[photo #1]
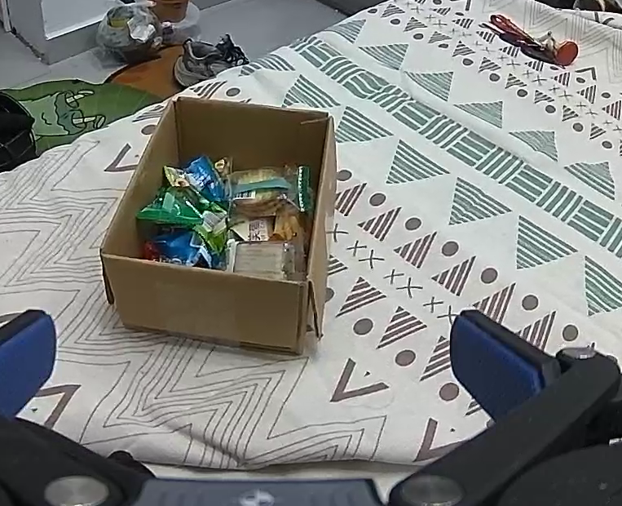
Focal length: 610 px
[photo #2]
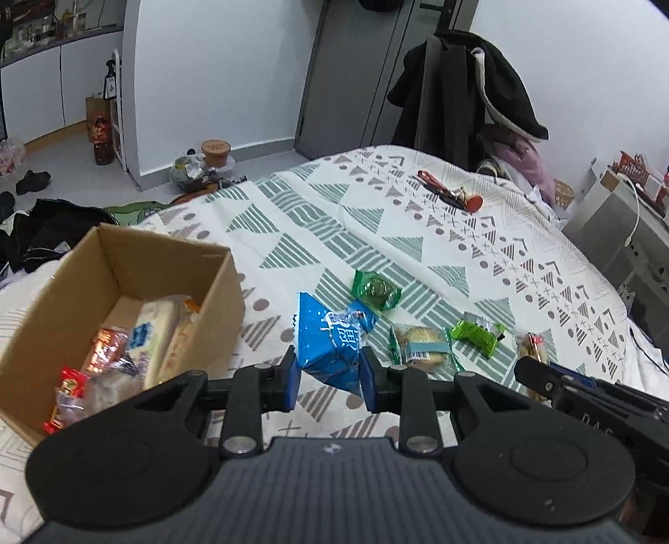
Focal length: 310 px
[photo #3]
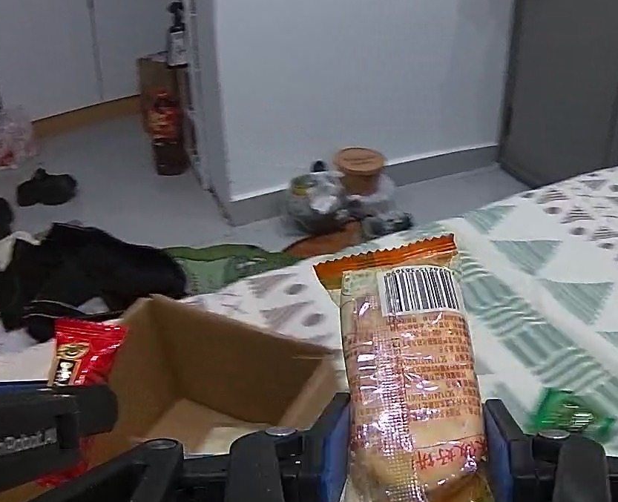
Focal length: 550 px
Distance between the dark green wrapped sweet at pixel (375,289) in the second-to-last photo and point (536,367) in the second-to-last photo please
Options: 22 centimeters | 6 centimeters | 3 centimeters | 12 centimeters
22 centimeters
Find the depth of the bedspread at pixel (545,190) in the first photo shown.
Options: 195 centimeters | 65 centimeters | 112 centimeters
65 centimeters
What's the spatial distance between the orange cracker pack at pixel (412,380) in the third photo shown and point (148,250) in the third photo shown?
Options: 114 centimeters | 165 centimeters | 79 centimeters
114 centimeters
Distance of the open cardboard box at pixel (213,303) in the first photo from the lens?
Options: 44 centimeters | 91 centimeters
44 centimeters
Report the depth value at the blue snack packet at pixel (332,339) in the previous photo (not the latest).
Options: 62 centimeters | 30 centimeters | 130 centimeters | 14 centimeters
14 centimeters
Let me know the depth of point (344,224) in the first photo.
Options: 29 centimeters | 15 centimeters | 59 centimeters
59 centimeters
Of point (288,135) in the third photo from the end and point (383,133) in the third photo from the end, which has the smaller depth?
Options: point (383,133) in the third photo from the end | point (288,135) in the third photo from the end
point (288,135) in the third photo from the end
